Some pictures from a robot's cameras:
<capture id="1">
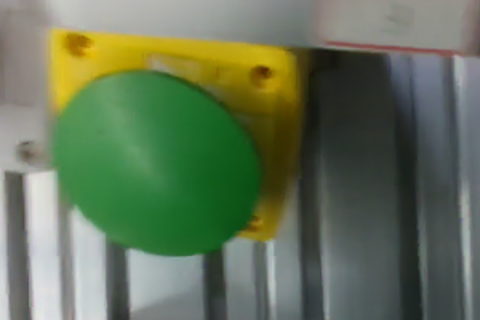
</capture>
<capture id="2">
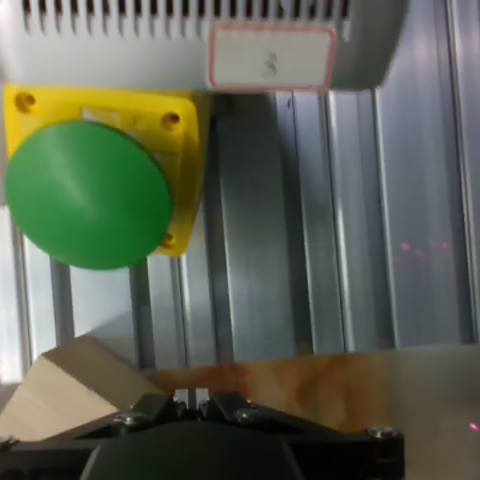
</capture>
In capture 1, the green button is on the left.
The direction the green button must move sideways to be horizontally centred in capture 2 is right.
